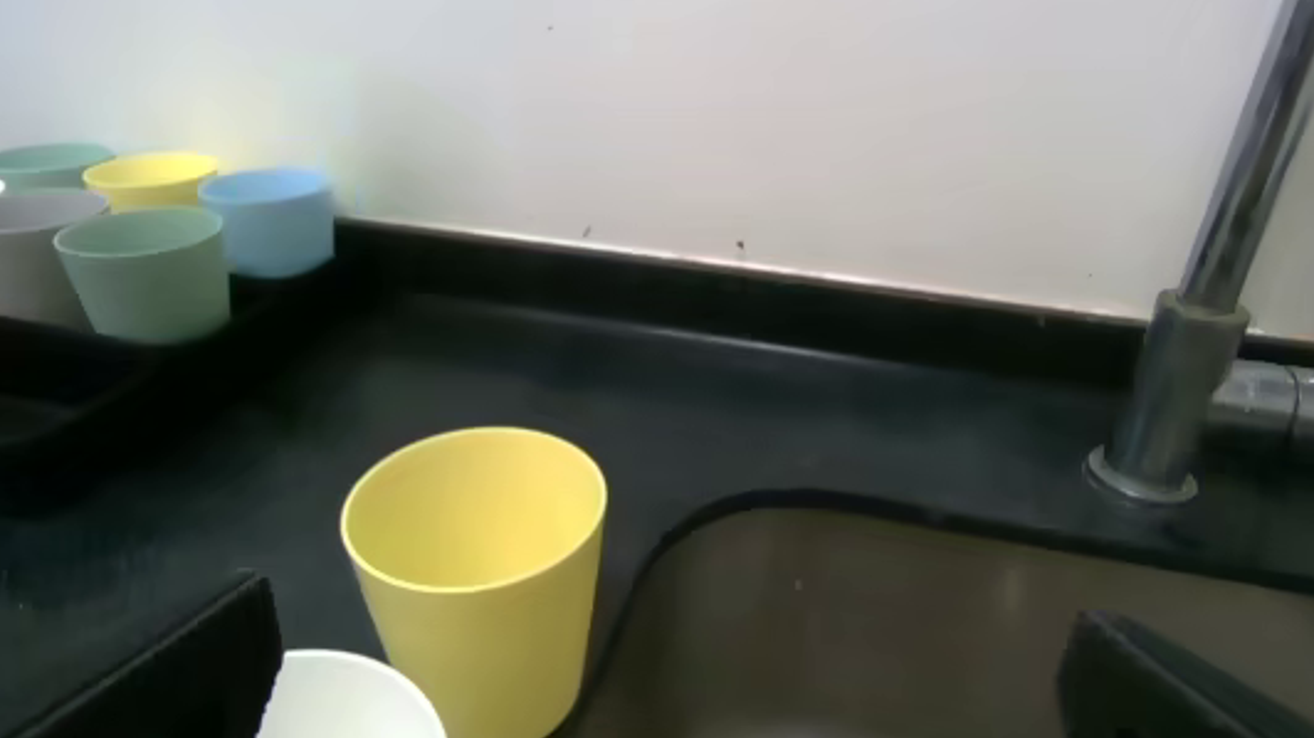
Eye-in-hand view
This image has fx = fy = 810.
**Suppose an object were set at the exact midpoint of the yellow cup near (477, 512) and the faucet. Would it show up right of the yellow cup near (477, 512) in the image?
(A) yes
(B) no**
A

**If the blue cup near (267, 203) were pushed directly away from the centre of the photo, which way would it move in the image, left or right?
(A) right
(B) left**
B

**A helper must lay a rope straight from the camera to one object. Which requires the shortest rope, the yellow cup near (477, 512) or the blue cup near (267, 203)?
(A) the blue cup
(B) the yellow cup**
B

**With two side-by-side cameras at this spot, which would have the smaller pixel offset between views: the blue cup near (267, 203) or the yellow cup near (477, 512)?
(A) the blue cup
(B) the yellow cup**
A

**Which way should the blue cup near (267, 203) slide to reach the farther side edge of the photo, left or right?
(A) right
(B) left**
A

**If the faucet were shoved straight away from the yellow cup near (477, 512), which way would it slide in the camera's view, right or left?
(A) left
(B) right**
B

